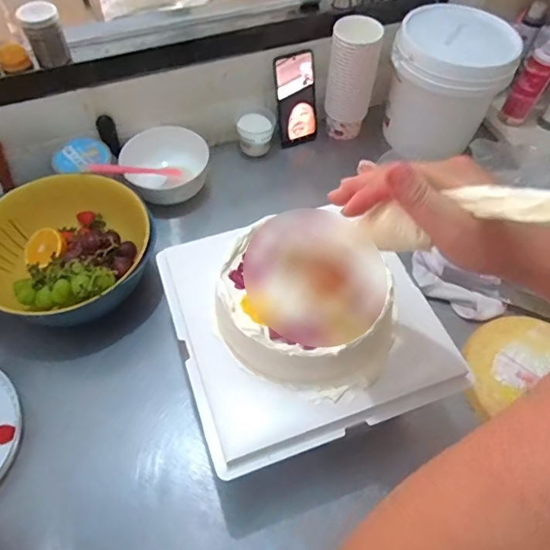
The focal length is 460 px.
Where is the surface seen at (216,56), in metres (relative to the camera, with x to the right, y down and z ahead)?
(-0.099, -0.371, 0.787)

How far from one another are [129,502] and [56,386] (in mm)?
192

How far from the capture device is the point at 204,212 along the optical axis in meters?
0.847

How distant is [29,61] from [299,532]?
73.2cm

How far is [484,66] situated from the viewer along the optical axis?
2.406ft

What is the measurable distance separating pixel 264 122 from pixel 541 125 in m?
0.568

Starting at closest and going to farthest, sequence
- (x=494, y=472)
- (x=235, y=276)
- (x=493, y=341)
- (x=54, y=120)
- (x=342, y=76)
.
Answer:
(x=494, y=472), (x=235, y=276), (x=493, y=341), (x=54, y=120), (x=342, y=76)

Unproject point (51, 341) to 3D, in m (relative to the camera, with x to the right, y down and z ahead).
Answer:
(-0.324, 0.096, 0.674)

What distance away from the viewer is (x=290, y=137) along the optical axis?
916mm

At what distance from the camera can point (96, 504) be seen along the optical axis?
56.0cm

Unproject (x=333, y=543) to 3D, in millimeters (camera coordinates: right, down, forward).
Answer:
(67, 307, 531)

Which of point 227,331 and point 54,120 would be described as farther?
point 54,120

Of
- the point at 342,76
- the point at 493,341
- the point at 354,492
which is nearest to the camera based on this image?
the point at 354,492

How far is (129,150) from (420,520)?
0.737 m

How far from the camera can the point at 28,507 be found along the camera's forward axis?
54.3 cm

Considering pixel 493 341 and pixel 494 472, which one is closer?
pixel 494 472

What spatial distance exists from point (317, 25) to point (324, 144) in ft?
0.710

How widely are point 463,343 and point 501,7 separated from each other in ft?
2.249

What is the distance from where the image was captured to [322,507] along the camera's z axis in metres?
0.552

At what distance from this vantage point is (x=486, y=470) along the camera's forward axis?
189 mm

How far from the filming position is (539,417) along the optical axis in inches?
7.45

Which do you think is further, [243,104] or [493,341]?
[243,104]

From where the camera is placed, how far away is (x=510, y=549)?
0.174 metres
